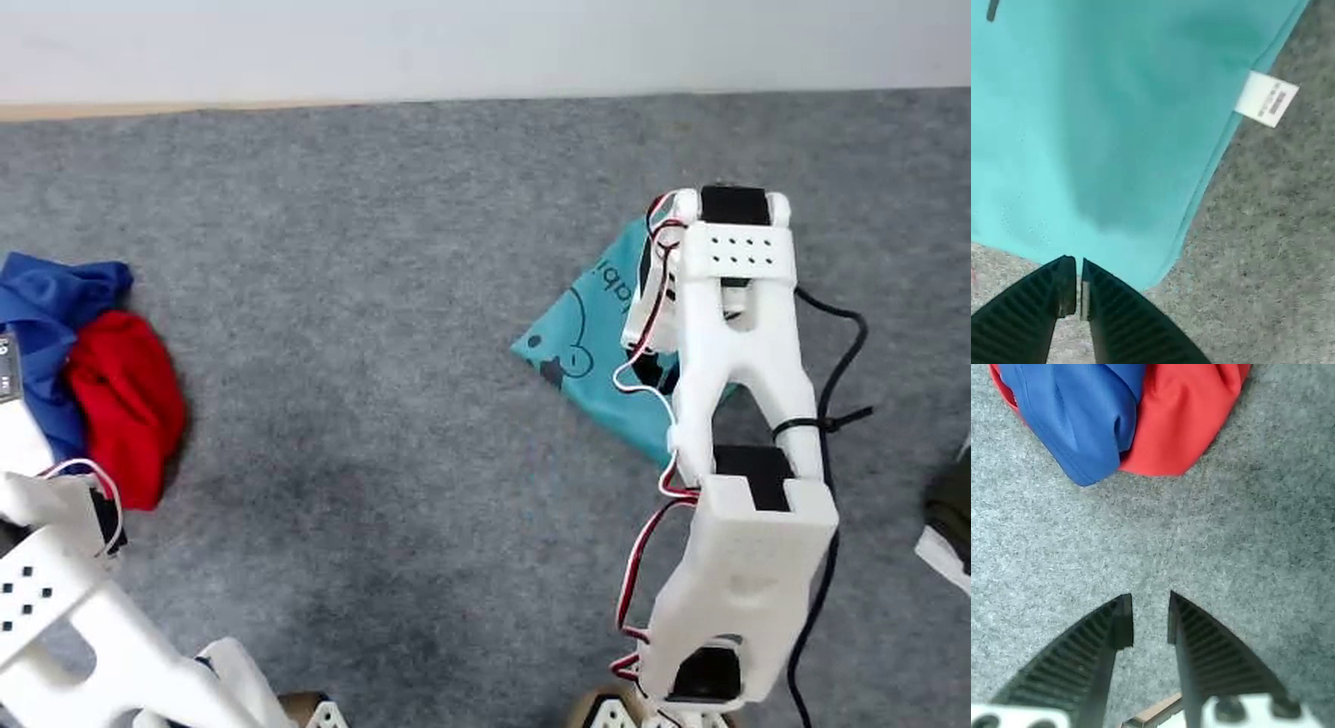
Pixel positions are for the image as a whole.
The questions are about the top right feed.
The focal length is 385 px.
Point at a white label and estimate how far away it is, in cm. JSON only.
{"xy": [1268, 97], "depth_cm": 14.4}
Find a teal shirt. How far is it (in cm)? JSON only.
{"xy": [1061, 128], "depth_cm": 15.4}
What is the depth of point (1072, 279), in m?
0.12
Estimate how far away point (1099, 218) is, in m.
0.18
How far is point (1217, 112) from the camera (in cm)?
15.0
